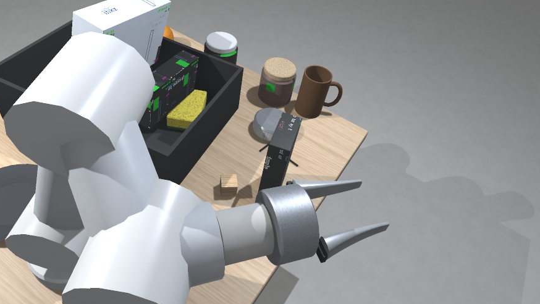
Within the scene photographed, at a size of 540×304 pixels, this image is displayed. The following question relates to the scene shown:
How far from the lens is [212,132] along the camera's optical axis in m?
0.833

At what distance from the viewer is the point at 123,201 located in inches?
13.55

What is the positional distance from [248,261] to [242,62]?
1746 mm

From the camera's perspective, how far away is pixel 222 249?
36.0cm

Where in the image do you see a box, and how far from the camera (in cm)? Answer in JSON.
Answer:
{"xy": [170, 86], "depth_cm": 78.2}

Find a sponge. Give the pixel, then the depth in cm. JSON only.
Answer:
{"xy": [186, 110], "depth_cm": 85.6}

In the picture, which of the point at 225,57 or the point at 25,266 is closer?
the point at 25,266

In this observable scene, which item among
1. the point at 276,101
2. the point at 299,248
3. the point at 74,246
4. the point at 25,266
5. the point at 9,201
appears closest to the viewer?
the point at 299,248

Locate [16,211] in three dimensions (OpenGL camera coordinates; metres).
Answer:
(-0.441, -0.102, -0.673)

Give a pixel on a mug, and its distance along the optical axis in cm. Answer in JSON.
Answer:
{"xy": [315, 91], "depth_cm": 89.7}

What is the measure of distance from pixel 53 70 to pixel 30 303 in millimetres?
413

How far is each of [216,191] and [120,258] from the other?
45.6cm

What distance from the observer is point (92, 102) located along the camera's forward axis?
1.117ft

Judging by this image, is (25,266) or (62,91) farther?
(25,266)

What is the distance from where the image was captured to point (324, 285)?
1.437m

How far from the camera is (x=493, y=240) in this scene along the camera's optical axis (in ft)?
5.582

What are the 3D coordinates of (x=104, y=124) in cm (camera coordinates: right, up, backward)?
(-14.6, 2.4, -34.2)

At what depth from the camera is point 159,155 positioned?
0.666m

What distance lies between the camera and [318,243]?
0.398 m

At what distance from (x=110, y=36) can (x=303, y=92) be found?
57.5 centimetres
